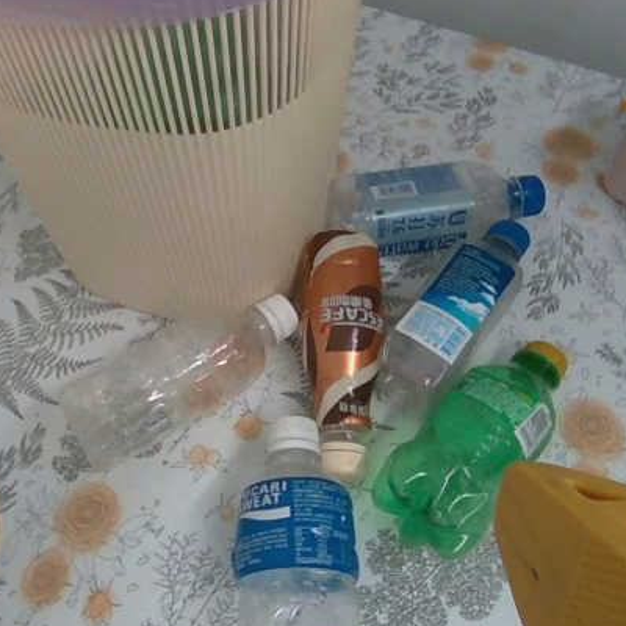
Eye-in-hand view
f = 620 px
In the wrist camera image, the vertical offset of the Pocari Sweat bottle at pixel x=295, y=518 from the gripper's pointing line is 178 millimeters down.
Distance from the claw tips to the green bottle at pixel x=467, y=440 is estimated at 277 millimeters.
The approach depth from the fingertips to the Pocari Sweat bottle at pixel x=295, y=518 is about 159 millimeters.
With respect to the gripper tips, the lateral displacement of the Pocari Sweat bottle at pixel x=295, y=518 is 28 millimeters right.
The forward offset of the brown Nescafe bottle at pixel x=341, y=338 from the gripper's fingertips along the gripper's axis is 266 millimeters.
